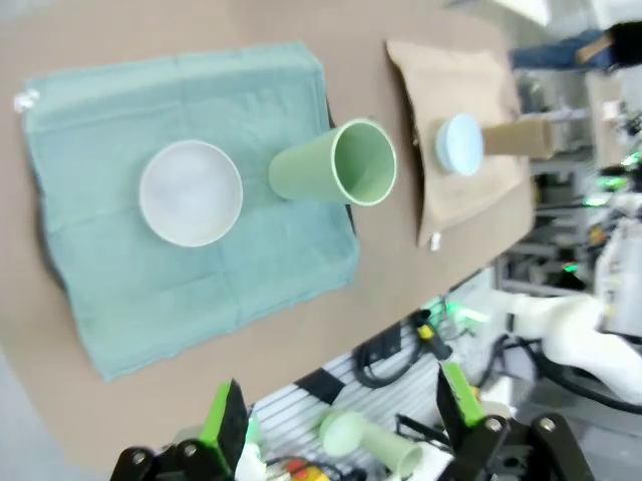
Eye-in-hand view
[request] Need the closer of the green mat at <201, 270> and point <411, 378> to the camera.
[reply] The green mat at <201, 270>.
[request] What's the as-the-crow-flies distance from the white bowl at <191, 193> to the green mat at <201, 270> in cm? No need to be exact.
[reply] 10 cm.
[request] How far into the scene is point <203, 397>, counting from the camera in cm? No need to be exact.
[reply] 47 cm.
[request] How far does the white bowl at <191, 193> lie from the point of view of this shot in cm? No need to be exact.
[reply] 40 cm.
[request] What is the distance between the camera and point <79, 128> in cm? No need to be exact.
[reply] 32 cm.
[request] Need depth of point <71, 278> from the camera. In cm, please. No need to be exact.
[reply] 34 cm.
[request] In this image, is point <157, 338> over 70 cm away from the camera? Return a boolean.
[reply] False
